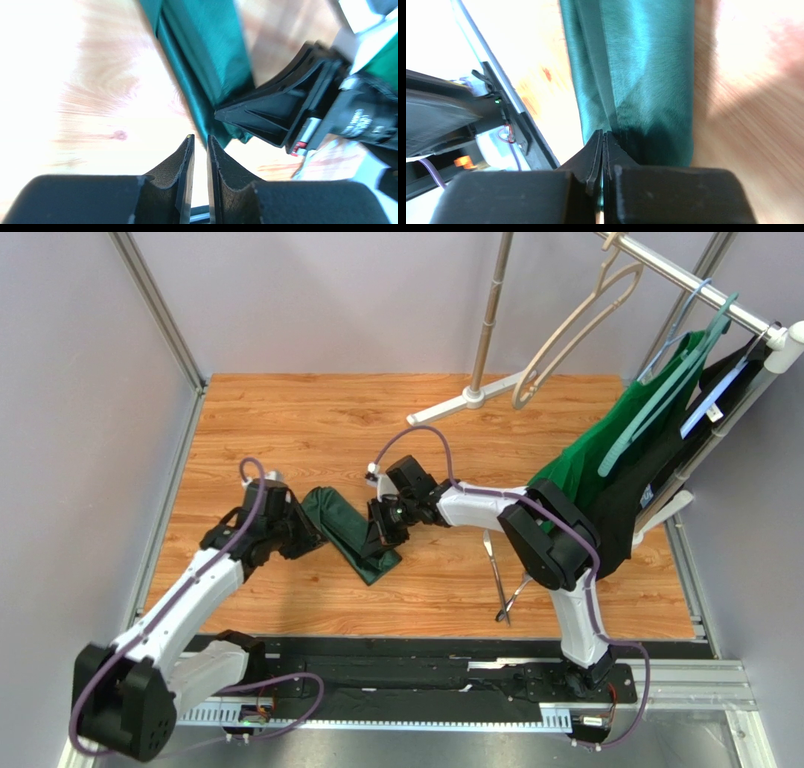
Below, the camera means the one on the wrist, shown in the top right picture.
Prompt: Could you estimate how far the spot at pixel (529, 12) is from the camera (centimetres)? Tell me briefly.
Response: Its depth is about 20.3cm.

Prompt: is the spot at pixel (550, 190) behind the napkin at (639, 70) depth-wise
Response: no

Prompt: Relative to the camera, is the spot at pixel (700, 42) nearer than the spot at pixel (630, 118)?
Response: yes

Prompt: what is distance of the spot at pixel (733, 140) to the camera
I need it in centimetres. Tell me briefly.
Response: Approximately 9.5cm.

